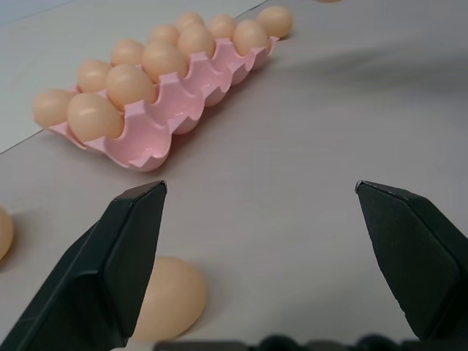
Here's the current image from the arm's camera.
[request] Grasp planning: width of the egg @ (95,118)? Report lengths in cm. Answer in JSON.
[reply] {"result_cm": 4}
